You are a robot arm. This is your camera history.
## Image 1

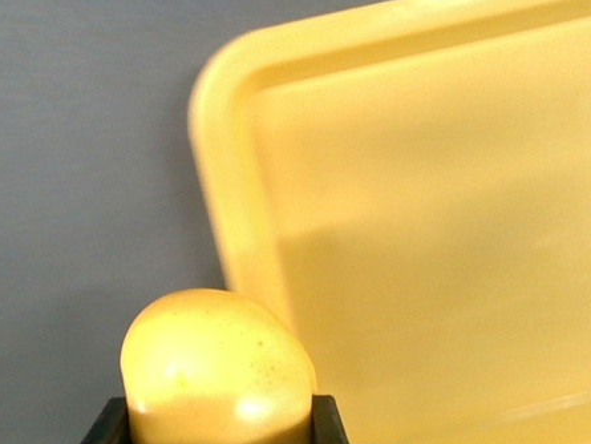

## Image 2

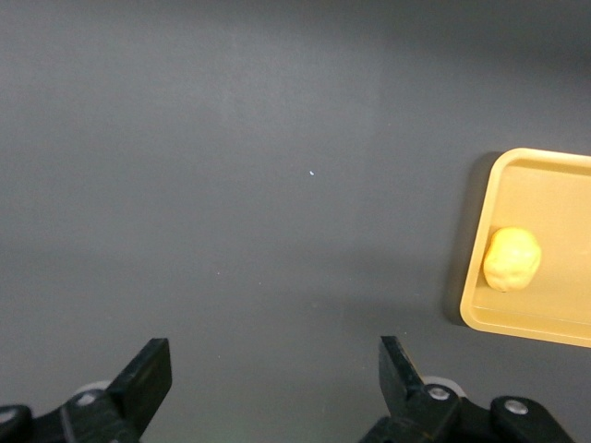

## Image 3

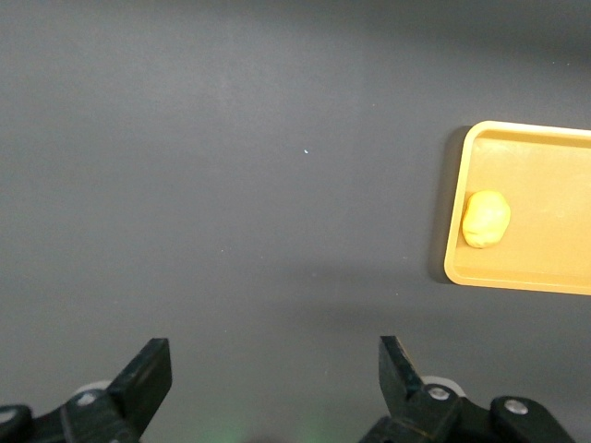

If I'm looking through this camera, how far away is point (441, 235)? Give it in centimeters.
60.1

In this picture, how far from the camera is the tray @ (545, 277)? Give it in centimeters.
59.7

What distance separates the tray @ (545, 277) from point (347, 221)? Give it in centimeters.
34.9

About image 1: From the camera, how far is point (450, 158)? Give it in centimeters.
26.7

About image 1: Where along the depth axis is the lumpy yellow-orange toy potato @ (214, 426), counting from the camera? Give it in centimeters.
13.4

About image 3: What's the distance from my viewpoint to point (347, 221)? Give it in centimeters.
59.6

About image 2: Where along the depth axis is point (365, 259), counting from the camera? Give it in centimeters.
54.2

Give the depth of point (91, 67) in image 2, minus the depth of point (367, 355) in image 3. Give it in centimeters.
-11.4

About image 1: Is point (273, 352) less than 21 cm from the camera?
Yes

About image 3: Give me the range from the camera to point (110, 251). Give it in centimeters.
60.0

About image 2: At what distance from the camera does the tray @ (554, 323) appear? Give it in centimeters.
52.3

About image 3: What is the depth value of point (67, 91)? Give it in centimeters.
55.5

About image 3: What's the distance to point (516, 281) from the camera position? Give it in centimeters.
58.5

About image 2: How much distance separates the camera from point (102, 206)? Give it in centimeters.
56.2

